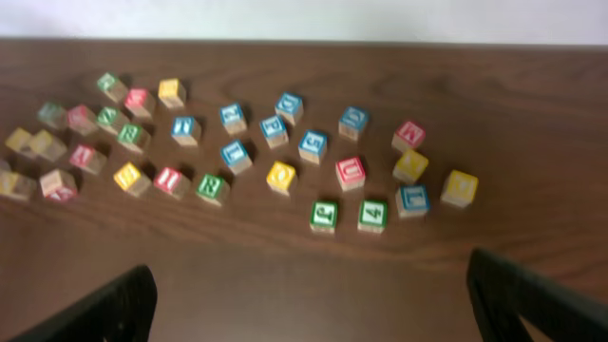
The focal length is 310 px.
Input: How far left/right must the TCP travel to sit in line with the blue-lettered cube at (290, 105)?
Output: 1.8 centimetres to the left.
Input: how far ahead of the gripper tips is the yellow-faced cube at (281, 179) along its axis
A. 17.8 centimetres B. 45.8 centimetres C. 28.5 centimetres D. 73.5 centimetres
Output: C. 28.5 centimetres
Input: Moving forward 70 centimetres along where it's aimed, does the hand stay short of the blue-lettered cube at (290, 105)?
A. No B. Yes
Output: A. No
Input: how far ahead along the gripper direction is the green-marked cube at (374, 209)
A. 24.5 centimetres B. 12.8 centimetres
Output: A. 24.5 centimetres
Input: The green-marked cube at (374, 209) — left of the gripper or not?
A. Yes B. No
Output: B. No
Input: Relative to my fingertips, how far to the side is the yellow-faced cube at (281, 179)?
A. 2.7 centimetres to the right B. 2.7 centimetres to the left
Output: B. 2.7 centimetres to the left
